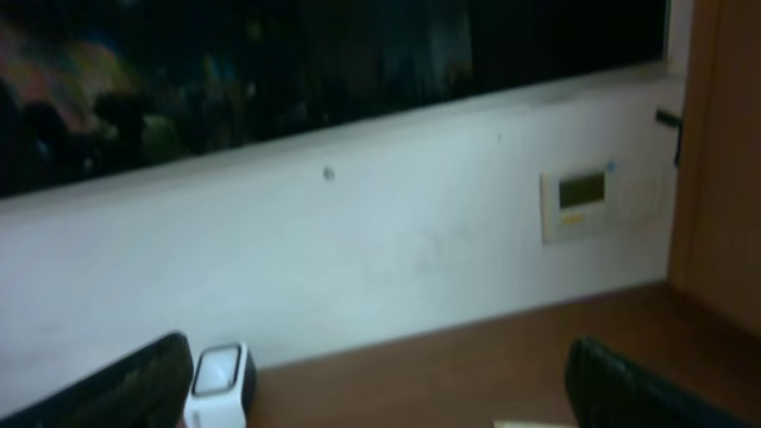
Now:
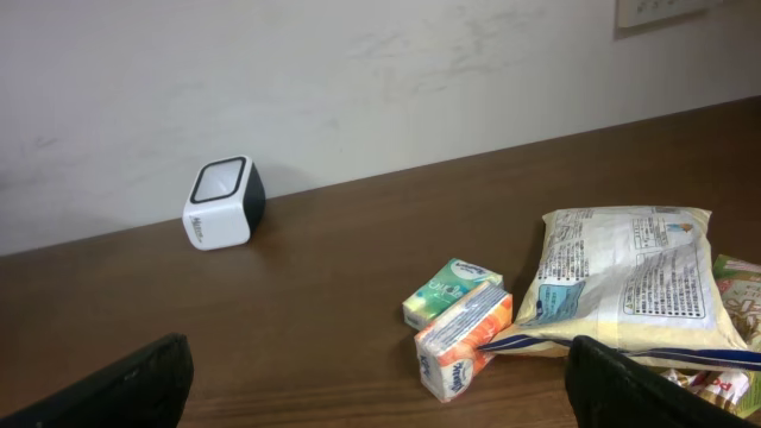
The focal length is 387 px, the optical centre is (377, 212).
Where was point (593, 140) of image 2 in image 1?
[533, 321]
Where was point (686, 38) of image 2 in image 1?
[595, 244]
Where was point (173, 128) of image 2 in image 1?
[174, 313]
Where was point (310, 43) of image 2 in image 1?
[302, 249]
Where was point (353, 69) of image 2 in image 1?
[337, 267]
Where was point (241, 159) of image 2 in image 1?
[238, 347]
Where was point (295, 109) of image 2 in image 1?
[286, 297]
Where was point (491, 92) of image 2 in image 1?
[450, 282]
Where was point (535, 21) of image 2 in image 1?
[482, 234]
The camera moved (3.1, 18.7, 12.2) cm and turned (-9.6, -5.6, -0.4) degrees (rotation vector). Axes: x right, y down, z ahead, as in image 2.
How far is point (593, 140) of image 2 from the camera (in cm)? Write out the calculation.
In image 1: (533, 321)
Lens distortion: small
Without the rotation = (533, 321) rotated by (9.6, 5.6, 0.4) degrees = (572, 258)
Shift in y = 258 - 140 = 118 px
Pixels from centre = 258 - 212 = 46 px
Depth = (focal length × move down - pixels from centre × move ahead) / shift = (387 × 18.7 - 46 × 12.2) / 118 = (7236.9 - 561.2) / 118 = 6675.7 / 118 = 56.6 cm
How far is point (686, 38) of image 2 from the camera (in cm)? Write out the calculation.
In image 1: (595, 244)
Lens distortion: small
Without the rotation = (595, 244) rotated by (9.6, 5.6, 0.4) degrees = (648, 181)
Shift in y = 181 - 38 = 143 px
Pixels from centre = 181 - 212 = -31 px
Depth = (focal length × move down - pixels from centre × move ahead) / shift = (387 × 18.7 - (-31) × 12.2) / 143 = (7236.9 - (-378.2)) / 143 = 7615.1 / 143 = 53.3 cm
